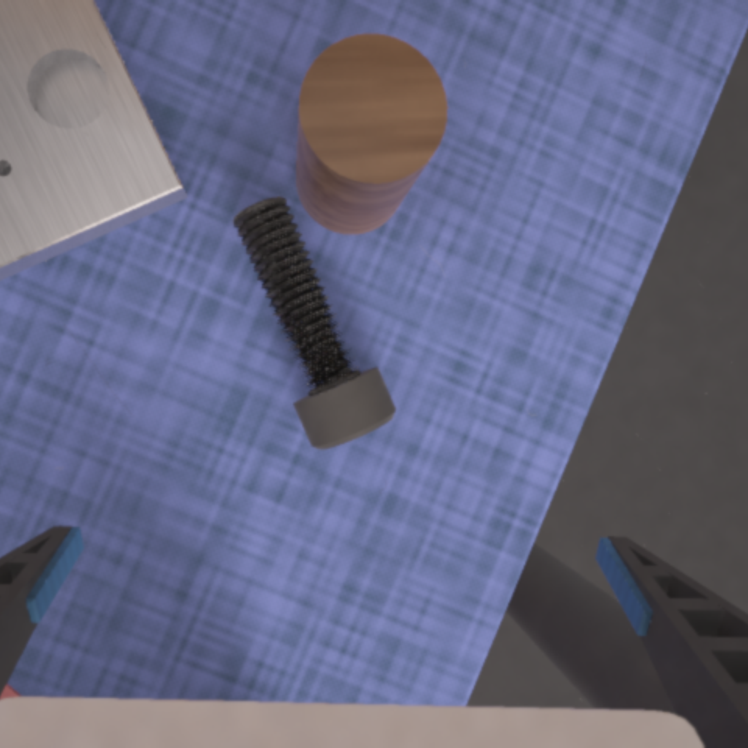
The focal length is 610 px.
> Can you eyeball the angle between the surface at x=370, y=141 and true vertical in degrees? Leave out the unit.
90
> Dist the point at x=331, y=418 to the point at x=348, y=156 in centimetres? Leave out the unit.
6.1
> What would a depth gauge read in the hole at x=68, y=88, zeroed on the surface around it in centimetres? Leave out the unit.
0.5
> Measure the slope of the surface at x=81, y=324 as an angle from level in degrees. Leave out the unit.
0
